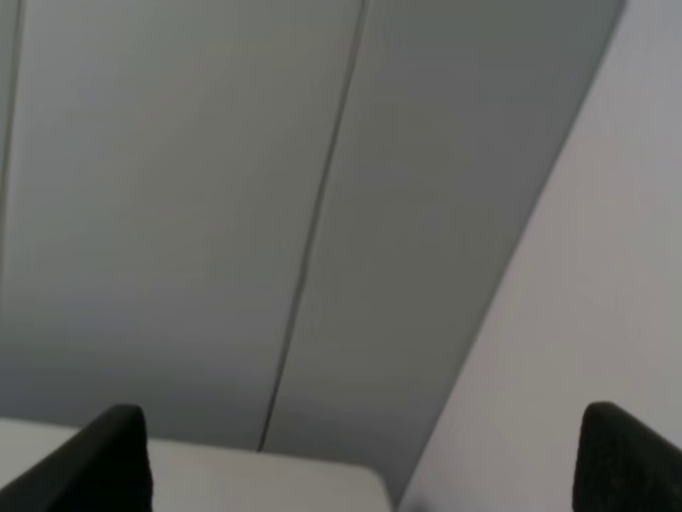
From the lens, point [246, 160] is about 0.618 metres away.
Along the camera's viewing axis, point [7, 211] is 0.609 metres out.
Of the two, point [400, 460] and point [70, 346], the farther is point [400, 460].
The direct distance between point [124, 334] and point [388, 187] works out to 0.320 metres.
The camera sees point [388, 187] at a depth of 0.655 metres.
Measured from the camera, point [124, 334] is 0.694 metres away.
Looking through the camera, point [279, 222] is about 0.655 metres away.
